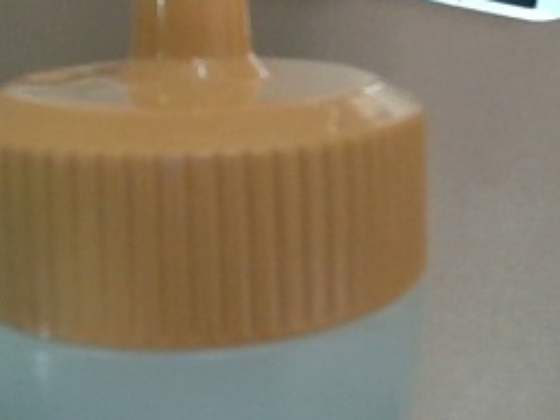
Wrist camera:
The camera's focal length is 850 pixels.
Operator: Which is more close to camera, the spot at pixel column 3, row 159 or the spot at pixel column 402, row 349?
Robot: spot at pixel column 3, row 159
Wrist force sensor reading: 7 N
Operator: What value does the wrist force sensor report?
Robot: 7 N
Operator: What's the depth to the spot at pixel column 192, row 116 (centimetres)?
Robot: 7.3
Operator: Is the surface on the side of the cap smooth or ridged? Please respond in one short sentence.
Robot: The side of the cap is ridged.
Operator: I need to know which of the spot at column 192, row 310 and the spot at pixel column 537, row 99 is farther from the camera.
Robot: spot at pixel column 537, row 99
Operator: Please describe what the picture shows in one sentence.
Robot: The picture shows a slightly blurred close-up of a bottle with a pale bluish, translucent body and a ridged yellow-orange cap with a nozzle, set against a greyish background.
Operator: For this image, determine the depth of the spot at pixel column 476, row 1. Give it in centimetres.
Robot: 23.6
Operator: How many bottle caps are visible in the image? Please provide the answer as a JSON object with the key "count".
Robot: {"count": 1}
